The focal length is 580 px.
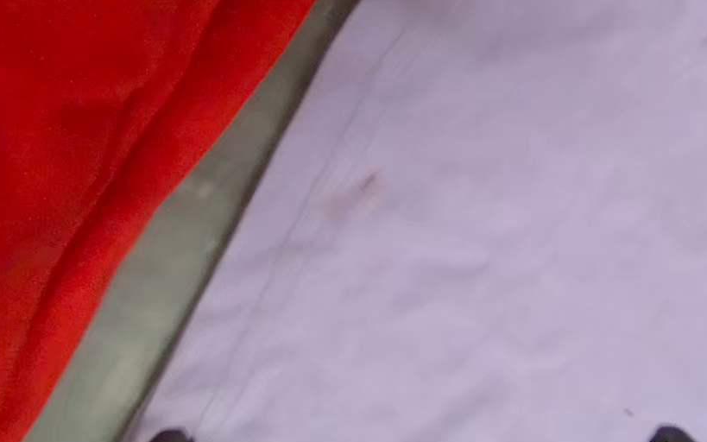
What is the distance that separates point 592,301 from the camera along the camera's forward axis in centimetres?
18.7

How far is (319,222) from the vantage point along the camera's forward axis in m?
0.156

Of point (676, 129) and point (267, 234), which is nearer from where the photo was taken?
point (267, 234)

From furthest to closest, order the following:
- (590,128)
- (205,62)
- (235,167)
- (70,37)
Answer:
(590,128) > (235,167) > (205,62) > (70,37)

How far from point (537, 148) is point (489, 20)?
0.127 ft

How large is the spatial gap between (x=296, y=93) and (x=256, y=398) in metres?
0.078

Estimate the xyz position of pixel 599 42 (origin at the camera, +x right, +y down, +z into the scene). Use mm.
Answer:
(73, -50, 160)

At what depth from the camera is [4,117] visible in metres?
0.110

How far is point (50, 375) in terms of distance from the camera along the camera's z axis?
143 mm

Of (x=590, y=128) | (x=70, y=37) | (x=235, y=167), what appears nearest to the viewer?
(x=70, y=37)

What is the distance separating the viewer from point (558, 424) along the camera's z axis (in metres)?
0.197

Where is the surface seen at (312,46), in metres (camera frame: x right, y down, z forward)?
(-0.009, -0.041, 0.141)

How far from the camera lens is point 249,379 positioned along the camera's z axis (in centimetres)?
16.4

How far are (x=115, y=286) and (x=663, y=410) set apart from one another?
186 mm

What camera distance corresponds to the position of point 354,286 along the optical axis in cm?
16.4

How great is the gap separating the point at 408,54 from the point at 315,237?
52 millimetres

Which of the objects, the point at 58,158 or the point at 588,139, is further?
the point at 588,139

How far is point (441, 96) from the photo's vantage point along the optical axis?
0.503 ft

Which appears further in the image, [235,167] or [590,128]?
[590,128]

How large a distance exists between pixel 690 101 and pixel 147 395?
0.583 feet

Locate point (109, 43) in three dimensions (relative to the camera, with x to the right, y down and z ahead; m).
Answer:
(-0.044, -0.031, 0.107)

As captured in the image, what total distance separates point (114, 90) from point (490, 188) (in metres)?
0.102

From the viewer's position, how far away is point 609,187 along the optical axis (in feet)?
0.576
